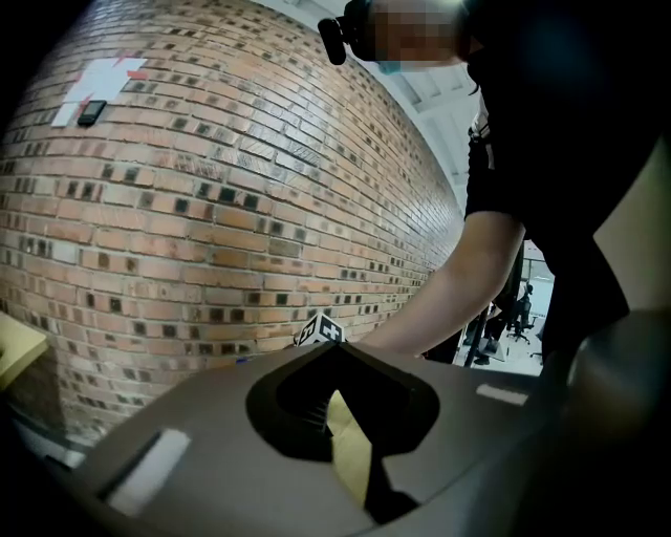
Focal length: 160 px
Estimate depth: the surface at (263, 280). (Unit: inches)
Approximately 19.9 inches

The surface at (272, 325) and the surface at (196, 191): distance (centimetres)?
Approximately 50.4 centimetres

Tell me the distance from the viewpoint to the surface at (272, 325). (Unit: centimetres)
Approximately 54.0 centimetres

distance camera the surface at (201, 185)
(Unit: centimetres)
Approximately 34.7 centimetres

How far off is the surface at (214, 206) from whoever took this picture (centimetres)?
Approximately 38.1 centimetres

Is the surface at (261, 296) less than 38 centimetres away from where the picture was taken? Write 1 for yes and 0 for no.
0

